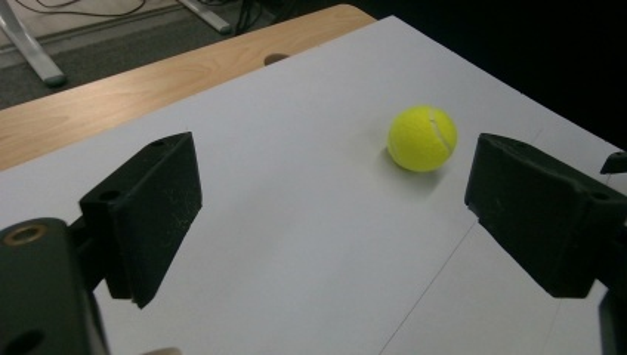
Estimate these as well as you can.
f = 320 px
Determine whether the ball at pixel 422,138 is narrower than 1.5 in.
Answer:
no
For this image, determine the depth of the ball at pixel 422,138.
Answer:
296 mm
